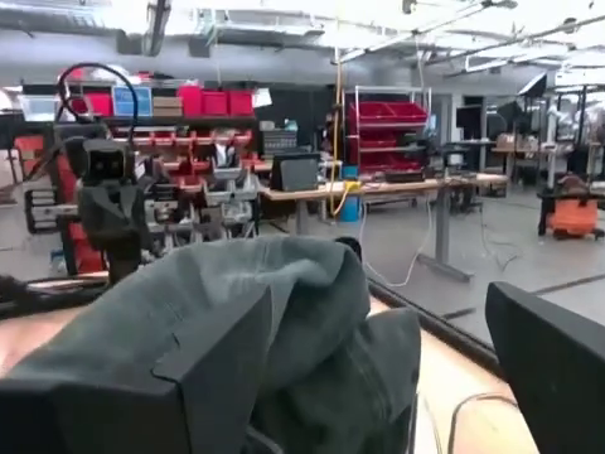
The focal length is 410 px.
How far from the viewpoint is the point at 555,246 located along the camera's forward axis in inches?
142.47

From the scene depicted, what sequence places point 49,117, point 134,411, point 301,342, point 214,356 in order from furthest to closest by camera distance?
point 49,117, point 301,342, point 214,356, point 134,411

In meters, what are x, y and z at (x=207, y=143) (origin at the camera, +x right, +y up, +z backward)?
(-0.515, 0.459, -2.284)

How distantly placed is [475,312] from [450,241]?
1569mm

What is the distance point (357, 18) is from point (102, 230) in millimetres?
5140

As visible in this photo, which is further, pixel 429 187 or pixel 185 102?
pixel 429 187

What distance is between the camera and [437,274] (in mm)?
3135

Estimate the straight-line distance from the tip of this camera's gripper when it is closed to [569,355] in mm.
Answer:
48

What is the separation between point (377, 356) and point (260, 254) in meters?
0.09

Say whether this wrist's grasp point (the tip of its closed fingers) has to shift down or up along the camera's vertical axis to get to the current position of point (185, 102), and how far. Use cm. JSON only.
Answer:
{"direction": "up", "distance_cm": 68.6}

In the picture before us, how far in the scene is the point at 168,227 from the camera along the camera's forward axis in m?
0.62

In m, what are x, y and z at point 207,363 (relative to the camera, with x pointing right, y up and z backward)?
(-0.015, -0.022, -0.068)

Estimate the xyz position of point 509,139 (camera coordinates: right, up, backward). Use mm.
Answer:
(2853, 1206, -5375)

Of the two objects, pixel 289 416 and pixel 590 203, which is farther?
pixel 590 203

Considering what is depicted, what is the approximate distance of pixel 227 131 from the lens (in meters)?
2.32

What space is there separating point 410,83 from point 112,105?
4.18m

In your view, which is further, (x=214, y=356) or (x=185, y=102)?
(x=185, y=102)

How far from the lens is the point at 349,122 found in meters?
4.92

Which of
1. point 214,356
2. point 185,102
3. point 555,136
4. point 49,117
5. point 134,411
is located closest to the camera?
point 134,411

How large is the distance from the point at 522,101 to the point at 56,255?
547.1 centimetres

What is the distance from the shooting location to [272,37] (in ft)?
16.66

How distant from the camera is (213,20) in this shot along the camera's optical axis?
4.75 metres

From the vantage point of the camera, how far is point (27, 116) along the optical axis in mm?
2591

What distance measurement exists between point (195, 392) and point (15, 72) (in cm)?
582.6

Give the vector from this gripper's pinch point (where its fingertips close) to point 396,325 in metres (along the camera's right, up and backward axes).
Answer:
(0.035, -0.039, -0.127)

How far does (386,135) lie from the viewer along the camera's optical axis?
16.613ft

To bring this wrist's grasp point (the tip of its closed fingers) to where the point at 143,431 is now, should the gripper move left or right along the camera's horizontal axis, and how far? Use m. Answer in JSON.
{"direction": "left", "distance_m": 0.039}
